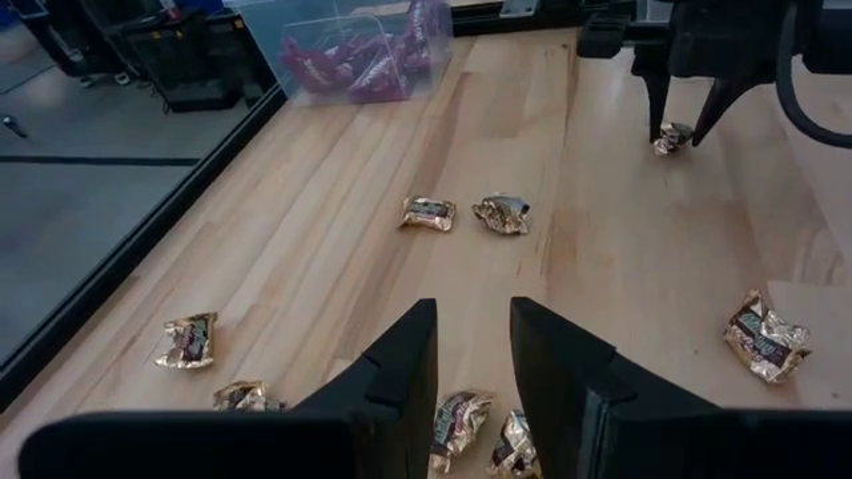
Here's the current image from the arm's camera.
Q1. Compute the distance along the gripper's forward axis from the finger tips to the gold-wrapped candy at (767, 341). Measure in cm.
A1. Approx. 11.0 centimetres.

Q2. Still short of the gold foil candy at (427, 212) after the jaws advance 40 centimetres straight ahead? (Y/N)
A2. N.

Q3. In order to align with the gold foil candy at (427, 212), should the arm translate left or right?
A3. Left.

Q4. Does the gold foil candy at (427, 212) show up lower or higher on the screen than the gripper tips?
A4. Higher.

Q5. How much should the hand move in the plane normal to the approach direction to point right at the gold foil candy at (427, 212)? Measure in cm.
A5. 1.2 centimetres left and 4.7 centimetres down.

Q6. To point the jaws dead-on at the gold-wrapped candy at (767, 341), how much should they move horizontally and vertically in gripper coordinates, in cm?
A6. 17.9 centimetres right and 7.8 centimetres down.

